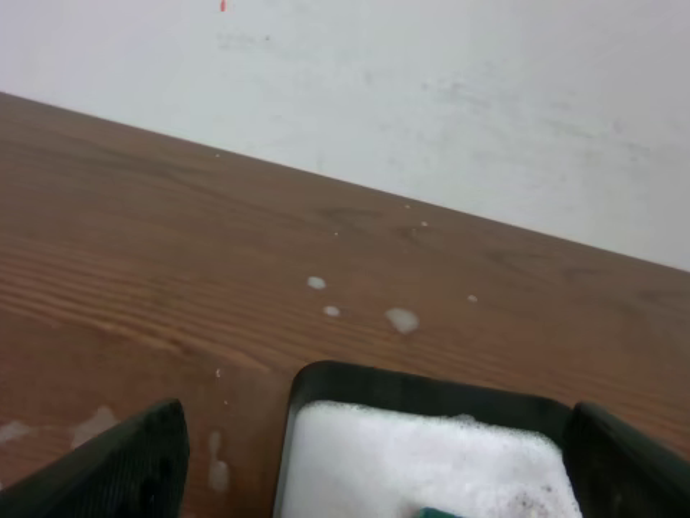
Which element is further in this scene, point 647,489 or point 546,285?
point 546,285

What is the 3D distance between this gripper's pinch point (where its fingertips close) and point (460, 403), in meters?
0.21

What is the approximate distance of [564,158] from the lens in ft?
1.79

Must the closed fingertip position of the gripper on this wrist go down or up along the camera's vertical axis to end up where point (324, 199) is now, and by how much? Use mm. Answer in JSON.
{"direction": "up", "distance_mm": 102}

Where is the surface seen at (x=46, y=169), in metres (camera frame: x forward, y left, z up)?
(0.454, 0.279, 0.084)

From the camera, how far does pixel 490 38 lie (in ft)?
1.60

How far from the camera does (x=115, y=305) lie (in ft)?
1.08

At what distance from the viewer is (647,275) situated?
574mm

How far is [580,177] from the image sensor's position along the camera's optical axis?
557mm

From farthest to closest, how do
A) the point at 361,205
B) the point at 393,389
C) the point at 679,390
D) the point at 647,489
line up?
1. the point at 361,205
2. the point at 679,390
3. the point at 393,389
4. the point at 647,489

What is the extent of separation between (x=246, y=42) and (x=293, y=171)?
15.0 centimetres

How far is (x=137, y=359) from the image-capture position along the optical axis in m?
0.30

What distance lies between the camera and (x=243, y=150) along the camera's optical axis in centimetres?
57.8

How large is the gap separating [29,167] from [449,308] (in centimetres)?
40.7

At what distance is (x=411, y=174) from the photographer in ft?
1.89

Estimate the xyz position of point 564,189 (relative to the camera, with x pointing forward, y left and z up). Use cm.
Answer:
(56.6, -27.5, 8.7)

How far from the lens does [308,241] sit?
45.5cm

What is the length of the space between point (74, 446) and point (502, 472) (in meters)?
0.23

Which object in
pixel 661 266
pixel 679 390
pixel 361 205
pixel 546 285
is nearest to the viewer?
pixel 679 390

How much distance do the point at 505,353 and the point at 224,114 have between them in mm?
409

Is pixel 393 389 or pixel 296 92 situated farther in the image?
pixel 296 92

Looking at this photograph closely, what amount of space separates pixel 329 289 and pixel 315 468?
6.78 inches

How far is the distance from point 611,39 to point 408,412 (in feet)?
1.48

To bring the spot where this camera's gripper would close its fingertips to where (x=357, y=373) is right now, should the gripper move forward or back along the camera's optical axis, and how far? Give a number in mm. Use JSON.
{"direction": "forward", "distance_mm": 183}

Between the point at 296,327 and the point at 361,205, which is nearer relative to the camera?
the point at 296,327

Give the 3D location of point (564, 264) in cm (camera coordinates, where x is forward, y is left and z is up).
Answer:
(54.3, -26.3, -0.6)

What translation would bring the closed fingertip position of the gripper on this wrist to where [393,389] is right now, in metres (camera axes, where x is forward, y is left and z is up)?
(0.189, -0.024, -0.046)
